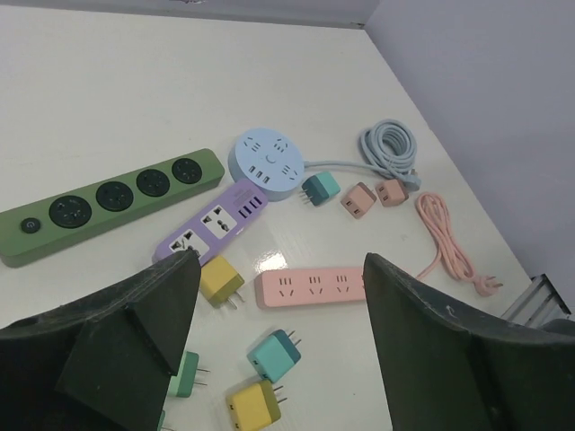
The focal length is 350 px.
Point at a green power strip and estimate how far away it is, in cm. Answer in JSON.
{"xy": [40, 228], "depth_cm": 33.0}
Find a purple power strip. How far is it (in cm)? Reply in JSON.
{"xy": [222, 219], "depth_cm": 42.2}
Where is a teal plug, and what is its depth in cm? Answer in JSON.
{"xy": [320, 188], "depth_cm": 52.5}
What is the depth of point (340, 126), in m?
0.654
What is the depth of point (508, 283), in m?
0.688
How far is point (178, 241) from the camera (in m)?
0.386
